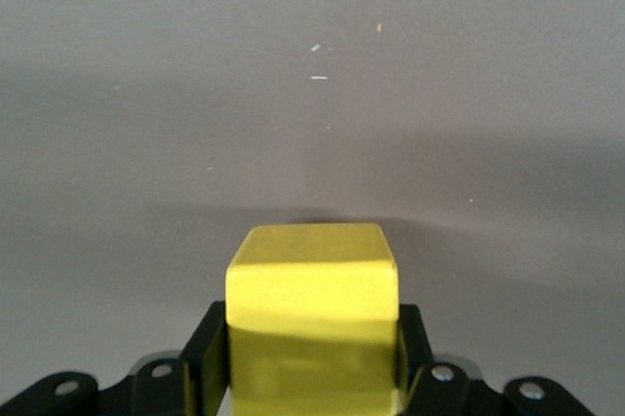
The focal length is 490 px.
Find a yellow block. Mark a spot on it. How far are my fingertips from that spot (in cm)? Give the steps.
Where the fingertips would meet: pixel (318, 331), depth ≈ 16.4 cm
Yellow block: pixel (312, 287), depth ≈ 13.8 cm
Ahead = object depth - fingertip depth = 13.8 - 16.4 = -2.6 cm
Right of the fingertips ≈ 0.0 cm
Down from the fingertips ≈ -2.2 cm
Total distance = √(ahead² + right² + down²) = √((-2.6)² + 0.0² + (-2.2)²) = 3.4 cm
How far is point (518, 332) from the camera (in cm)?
22.2
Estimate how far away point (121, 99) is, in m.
0.212
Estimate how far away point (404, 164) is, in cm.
20.9
